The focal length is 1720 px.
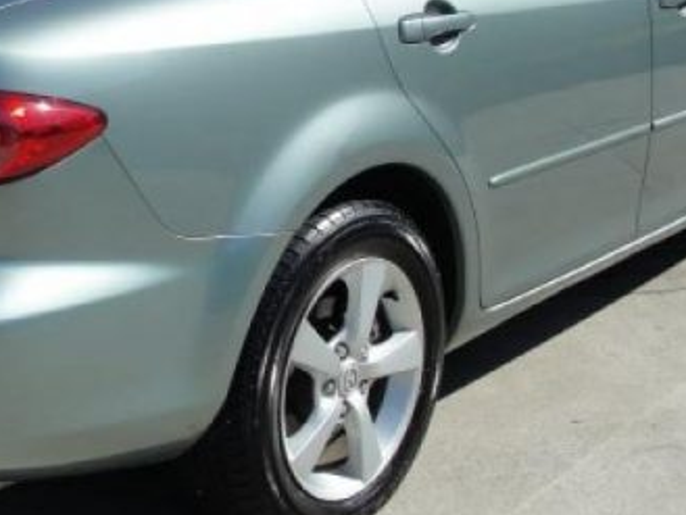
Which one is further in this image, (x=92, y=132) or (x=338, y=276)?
(x=338, y=276)

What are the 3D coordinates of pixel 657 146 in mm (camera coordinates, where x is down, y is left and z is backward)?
(-283, -798, -4495)

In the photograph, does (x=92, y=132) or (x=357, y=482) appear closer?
(x=92, y=132)

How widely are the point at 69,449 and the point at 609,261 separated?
193cm

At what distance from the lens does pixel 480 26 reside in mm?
3744

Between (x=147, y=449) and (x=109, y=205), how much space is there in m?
0.48

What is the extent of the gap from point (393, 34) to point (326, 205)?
0.38m

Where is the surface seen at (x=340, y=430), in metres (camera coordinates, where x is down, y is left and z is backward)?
(0.36, 0.01, -3.60)

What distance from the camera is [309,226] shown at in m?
3.33

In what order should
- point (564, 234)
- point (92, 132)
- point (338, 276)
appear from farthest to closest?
point (564, 234), point (338, 276), point (92, 132)

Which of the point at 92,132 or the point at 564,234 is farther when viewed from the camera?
the point at 564,234

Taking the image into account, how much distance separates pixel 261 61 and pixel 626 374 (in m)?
1.79

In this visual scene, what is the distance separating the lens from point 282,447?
133 inches

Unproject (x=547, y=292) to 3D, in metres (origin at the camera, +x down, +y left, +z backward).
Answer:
(0.08, -0.49, -4.24)

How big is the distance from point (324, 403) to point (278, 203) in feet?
1.67

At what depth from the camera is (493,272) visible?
3938 mm

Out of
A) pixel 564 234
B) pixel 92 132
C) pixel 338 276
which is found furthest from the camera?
pixel 564 234

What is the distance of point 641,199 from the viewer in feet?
14.8

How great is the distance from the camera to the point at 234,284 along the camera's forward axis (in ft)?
10.3

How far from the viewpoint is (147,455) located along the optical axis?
3.11 metres

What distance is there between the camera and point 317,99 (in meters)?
3.30

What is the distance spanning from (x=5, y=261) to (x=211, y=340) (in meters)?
0.46

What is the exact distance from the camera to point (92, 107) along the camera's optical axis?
9.44 ft
